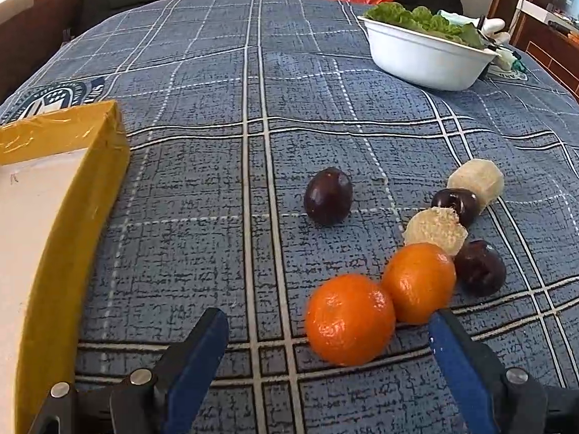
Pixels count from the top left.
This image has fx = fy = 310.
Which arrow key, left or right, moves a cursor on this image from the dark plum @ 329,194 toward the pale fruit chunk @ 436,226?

right

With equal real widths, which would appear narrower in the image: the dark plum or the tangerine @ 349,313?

the dark plum

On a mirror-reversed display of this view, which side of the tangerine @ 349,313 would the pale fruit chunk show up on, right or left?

left

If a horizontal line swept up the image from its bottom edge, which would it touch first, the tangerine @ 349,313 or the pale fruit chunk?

the tangerine

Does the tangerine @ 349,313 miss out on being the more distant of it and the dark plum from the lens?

yes

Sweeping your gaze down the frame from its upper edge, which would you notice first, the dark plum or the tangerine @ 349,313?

the dark plum

